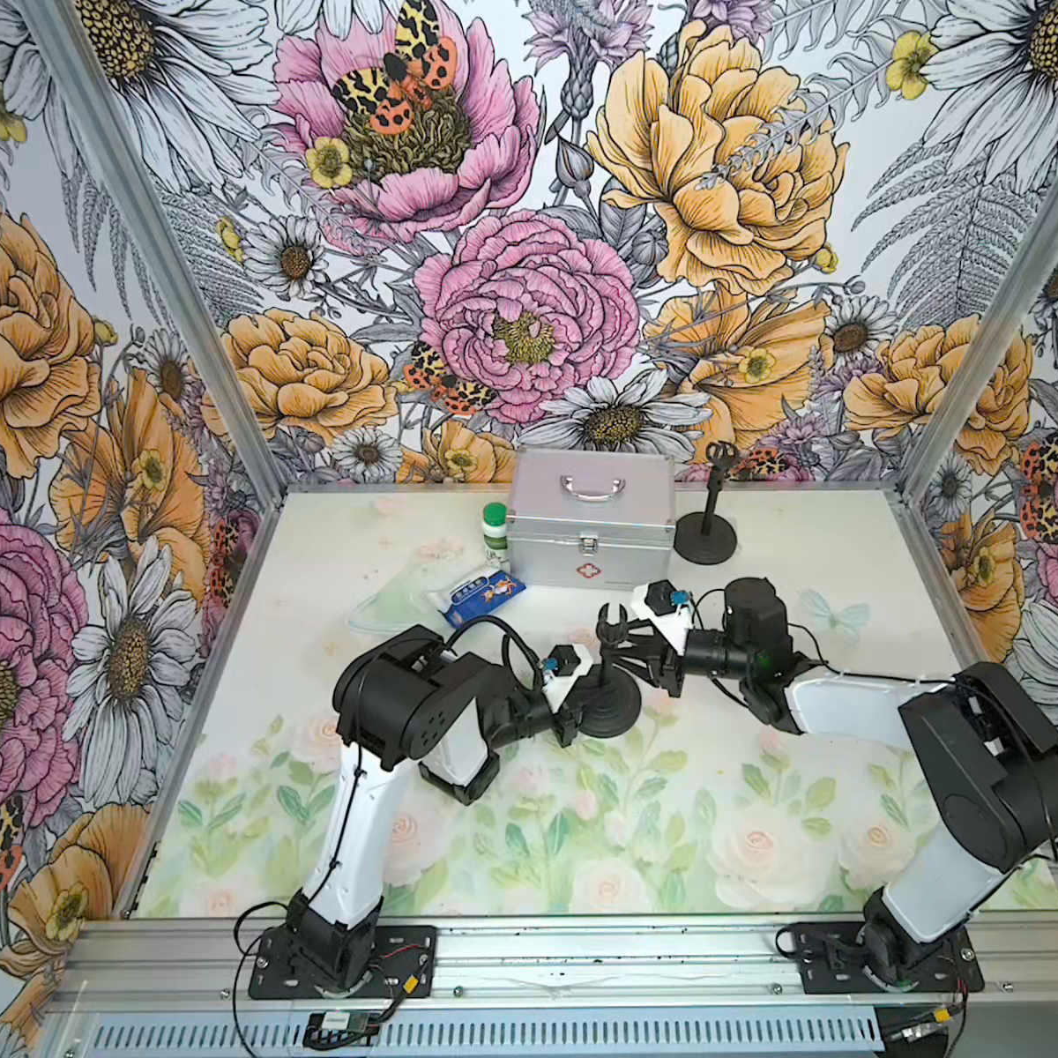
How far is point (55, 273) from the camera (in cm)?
73.9
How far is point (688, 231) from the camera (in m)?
0.92
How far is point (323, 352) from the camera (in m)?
1.06
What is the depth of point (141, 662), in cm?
88.8
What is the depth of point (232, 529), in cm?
113.8
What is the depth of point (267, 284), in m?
0.97
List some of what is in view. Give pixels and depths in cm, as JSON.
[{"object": "black round stand base", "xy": [689, 537], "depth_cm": 115.7}, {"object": "green capped white bottle", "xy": [493, 523], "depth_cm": 105.6}, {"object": "blue snack packet", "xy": [475, 600], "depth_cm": 105.1}, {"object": "clear plastic bag", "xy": [412, 600], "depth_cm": 107.6}]
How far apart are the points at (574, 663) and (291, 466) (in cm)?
72.7
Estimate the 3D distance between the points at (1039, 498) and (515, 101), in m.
0.88
